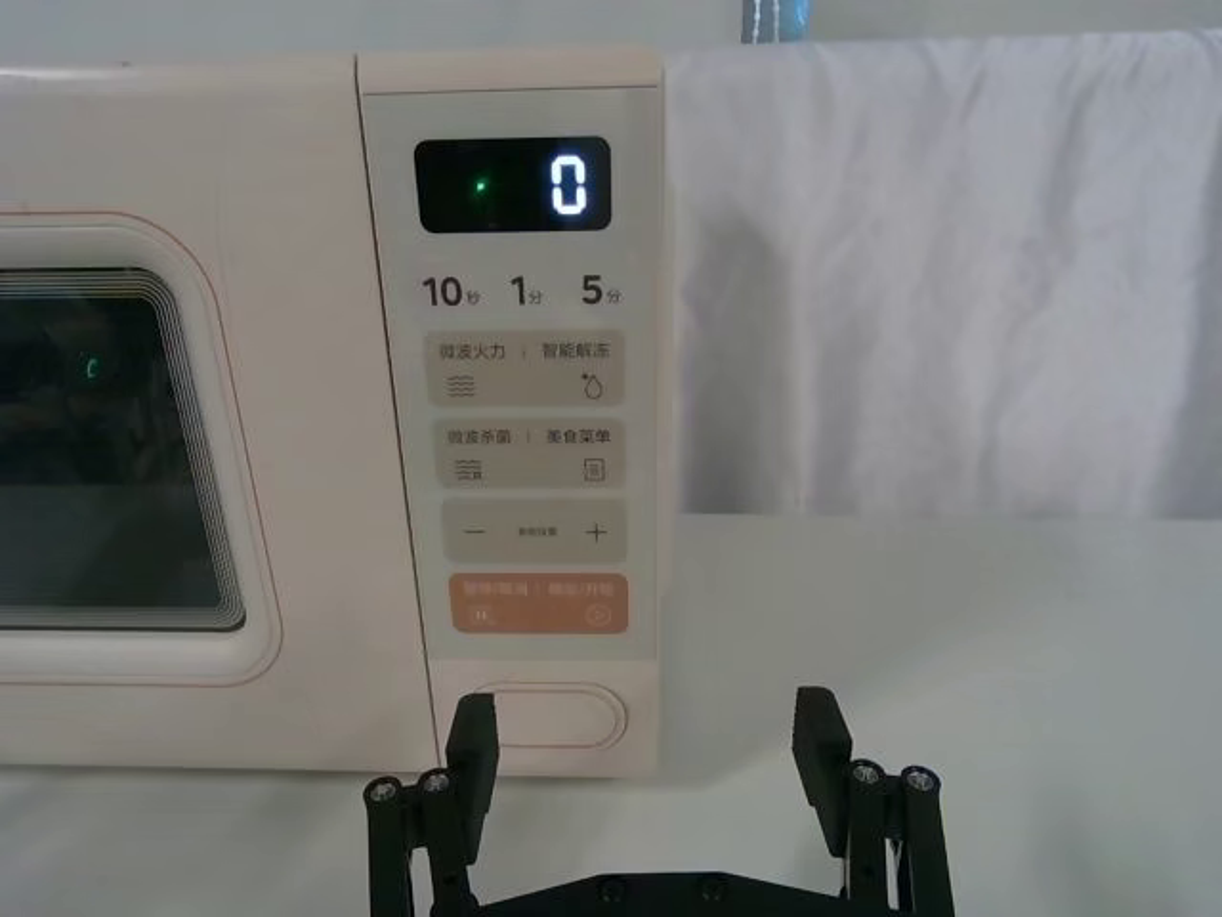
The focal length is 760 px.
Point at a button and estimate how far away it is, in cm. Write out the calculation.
Pixel: (485, 530)
Edge pixels: (443, 531), (625, 531)
Span in pixels = 625 - 443 = 182 px
True span ~ 5.7 cm
Distance = focal length * true span / span in pixels = 760 * 5.7 / 182 = 23.8 cm
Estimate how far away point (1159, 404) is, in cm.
54.1
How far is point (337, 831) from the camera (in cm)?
26.9
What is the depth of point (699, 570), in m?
0.442
